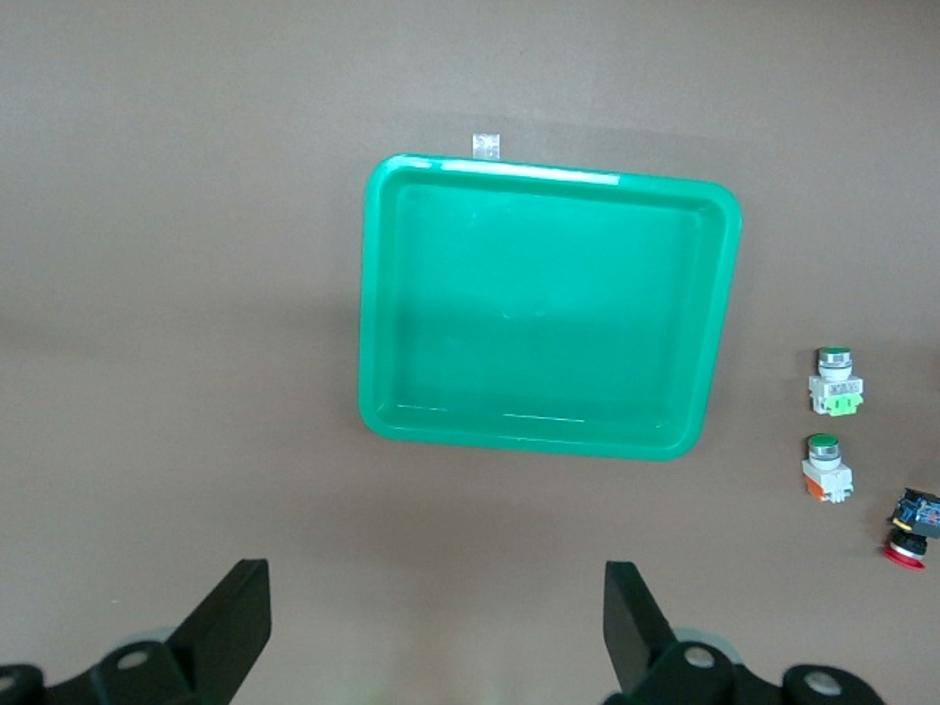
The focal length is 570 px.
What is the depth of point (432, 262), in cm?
53.6
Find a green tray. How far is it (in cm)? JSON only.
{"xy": [551, 331], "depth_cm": 55.4}
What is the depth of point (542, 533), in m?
0.616
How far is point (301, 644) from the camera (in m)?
0.659
